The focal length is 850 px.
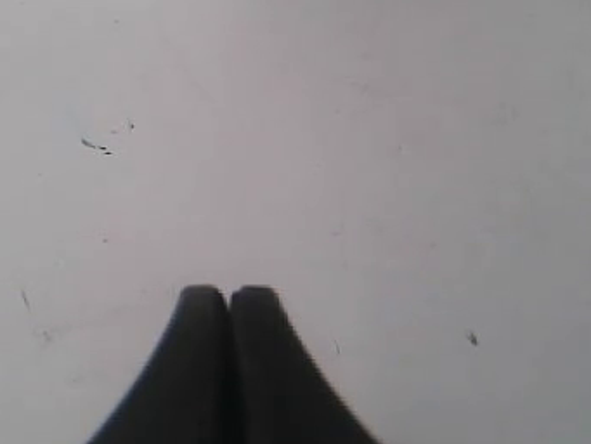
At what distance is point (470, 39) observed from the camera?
0.365 m

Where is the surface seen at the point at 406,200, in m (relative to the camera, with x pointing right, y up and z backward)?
(0.038, 0.008, -0.304)

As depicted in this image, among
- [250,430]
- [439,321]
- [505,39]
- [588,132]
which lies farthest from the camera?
[505,39]

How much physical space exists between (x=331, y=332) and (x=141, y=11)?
185 mm

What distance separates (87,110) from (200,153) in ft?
0.171

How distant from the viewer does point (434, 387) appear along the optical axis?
0.844 ft

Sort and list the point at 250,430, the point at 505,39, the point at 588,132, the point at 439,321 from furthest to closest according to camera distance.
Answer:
the point at 505,39
the point at 588,132
the point at 439,321
the point at 250,430

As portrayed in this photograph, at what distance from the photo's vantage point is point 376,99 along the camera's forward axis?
338 millimetres

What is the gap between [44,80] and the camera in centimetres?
34.1

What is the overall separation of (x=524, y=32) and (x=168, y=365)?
12.26 inches

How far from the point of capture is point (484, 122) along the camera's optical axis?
332mm

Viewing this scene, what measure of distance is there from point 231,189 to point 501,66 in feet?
0.423

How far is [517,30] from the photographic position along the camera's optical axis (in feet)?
1.212

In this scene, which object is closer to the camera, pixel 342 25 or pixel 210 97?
pixel 210 97

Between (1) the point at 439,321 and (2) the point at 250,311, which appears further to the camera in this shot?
(1) the point at 439,321

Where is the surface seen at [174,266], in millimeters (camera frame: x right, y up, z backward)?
(-40, -15, -282)

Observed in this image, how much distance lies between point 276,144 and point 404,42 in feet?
0.273

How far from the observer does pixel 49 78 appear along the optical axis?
0.342 meters

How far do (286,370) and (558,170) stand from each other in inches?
9.57

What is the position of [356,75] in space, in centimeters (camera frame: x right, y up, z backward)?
(2.5, 6.0, -34.8)

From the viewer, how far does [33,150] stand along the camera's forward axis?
1.033 feet

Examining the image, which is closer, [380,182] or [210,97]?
[380,182]

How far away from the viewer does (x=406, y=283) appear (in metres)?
0.281
